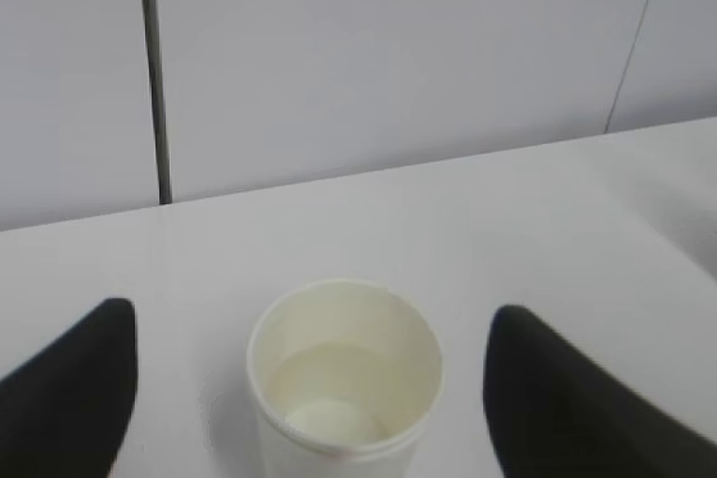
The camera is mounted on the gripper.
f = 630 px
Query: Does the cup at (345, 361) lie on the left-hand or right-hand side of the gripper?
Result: Should be right.
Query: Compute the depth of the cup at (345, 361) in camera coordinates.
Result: The depth is 274 millimeters.
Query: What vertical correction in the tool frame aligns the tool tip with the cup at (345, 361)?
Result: I'd say 105 millimeters down.
